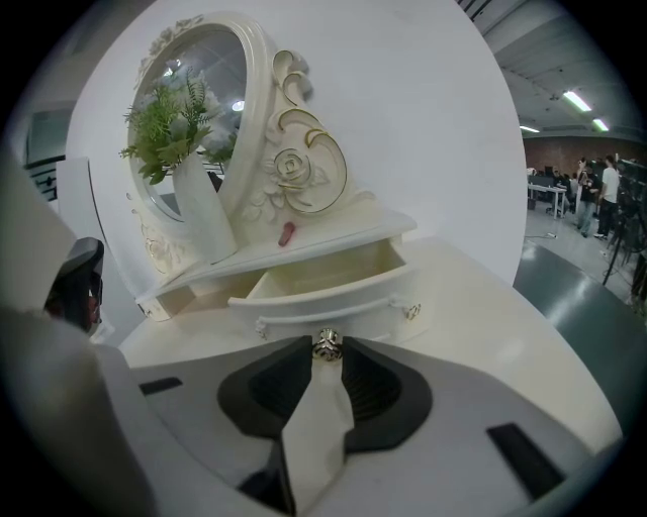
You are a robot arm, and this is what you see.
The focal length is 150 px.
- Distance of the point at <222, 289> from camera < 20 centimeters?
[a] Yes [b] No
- b
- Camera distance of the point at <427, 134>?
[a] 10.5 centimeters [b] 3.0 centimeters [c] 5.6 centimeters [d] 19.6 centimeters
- d
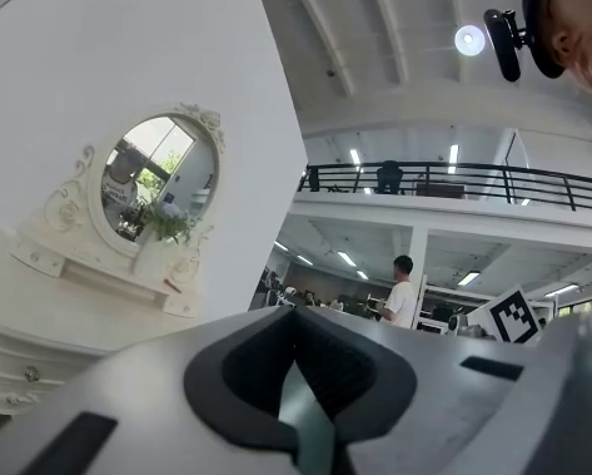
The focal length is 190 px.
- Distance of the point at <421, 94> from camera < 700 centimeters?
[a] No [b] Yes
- b
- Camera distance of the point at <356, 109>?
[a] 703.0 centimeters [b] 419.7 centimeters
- b
